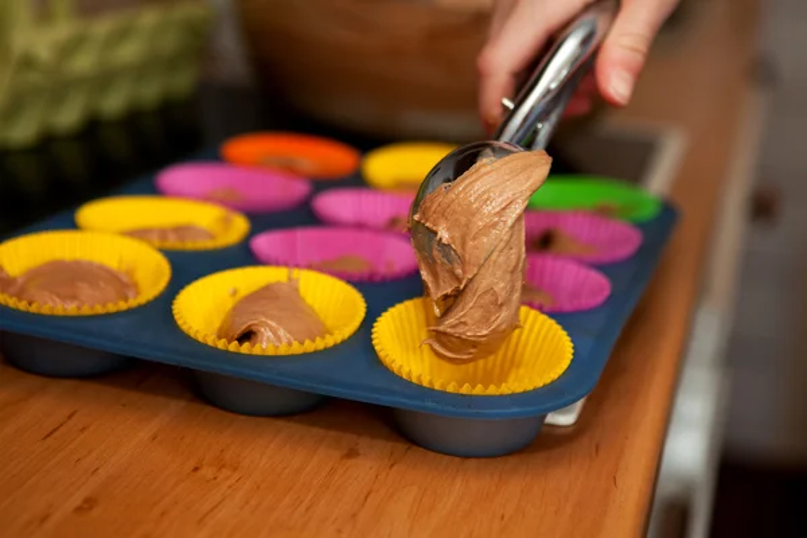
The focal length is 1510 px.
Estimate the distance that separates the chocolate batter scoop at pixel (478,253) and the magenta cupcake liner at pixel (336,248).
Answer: Looks like 13.6 centimeters.
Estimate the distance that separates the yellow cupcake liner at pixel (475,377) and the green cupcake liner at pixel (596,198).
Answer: Looks like 18.6 centimeters.
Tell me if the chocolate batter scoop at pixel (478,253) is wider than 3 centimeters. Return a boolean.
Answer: true
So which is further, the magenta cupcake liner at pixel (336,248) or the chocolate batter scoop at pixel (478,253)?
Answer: The magenta cupcake liner lies farther out.
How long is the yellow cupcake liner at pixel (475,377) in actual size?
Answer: Estimated 7.2 centimeters.
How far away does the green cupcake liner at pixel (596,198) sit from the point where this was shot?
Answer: Close to 71.6 centimeters.
